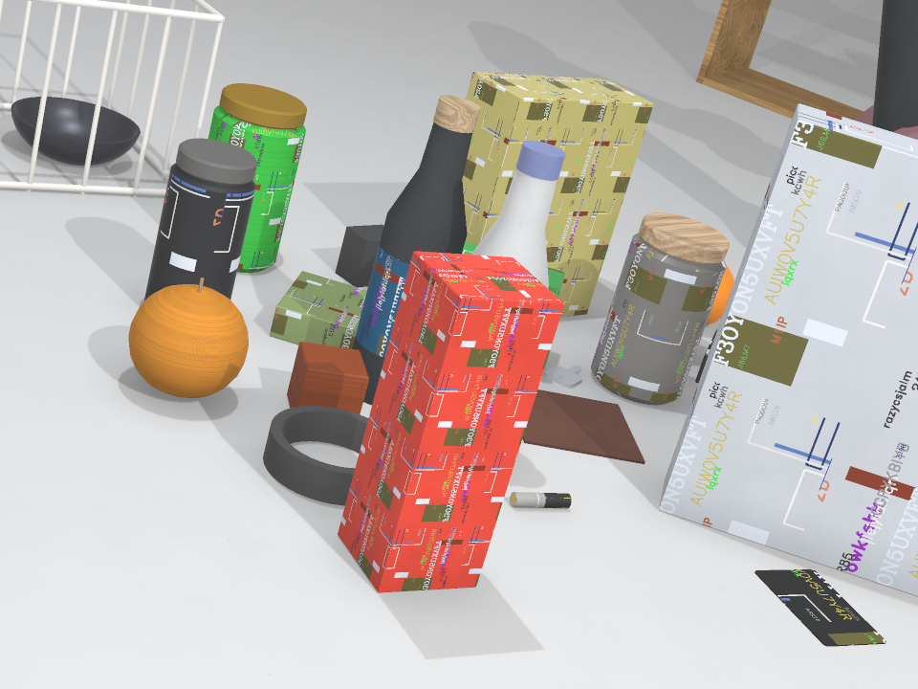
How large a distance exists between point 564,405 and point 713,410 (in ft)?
0.595

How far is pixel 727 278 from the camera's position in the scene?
1.499m

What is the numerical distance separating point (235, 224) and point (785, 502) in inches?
17.75

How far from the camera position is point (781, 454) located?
44.28 inches

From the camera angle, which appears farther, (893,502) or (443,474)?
(893,502)

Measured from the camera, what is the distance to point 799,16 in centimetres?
348.1

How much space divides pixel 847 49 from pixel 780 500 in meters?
2.299

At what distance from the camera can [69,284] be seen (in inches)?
49.06

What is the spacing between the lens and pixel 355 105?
191.9 cm

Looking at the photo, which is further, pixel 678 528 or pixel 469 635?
pixel 678 528

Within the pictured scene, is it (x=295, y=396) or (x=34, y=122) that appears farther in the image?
(x=34, y=122)

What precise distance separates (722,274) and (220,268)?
15.83 inches

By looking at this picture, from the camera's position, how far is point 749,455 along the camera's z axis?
1130mm

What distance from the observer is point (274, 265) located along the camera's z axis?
139.2 centimetres

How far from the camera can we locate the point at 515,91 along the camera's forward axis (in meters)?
1.311

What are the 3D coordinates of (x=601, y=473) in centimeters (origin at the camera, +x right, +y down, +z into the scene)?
(10.5, 9.5, 118.9)

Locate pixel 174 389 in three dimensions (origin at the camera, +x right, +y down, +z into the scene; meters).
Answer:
(-0.194, 0.031, 1.098)
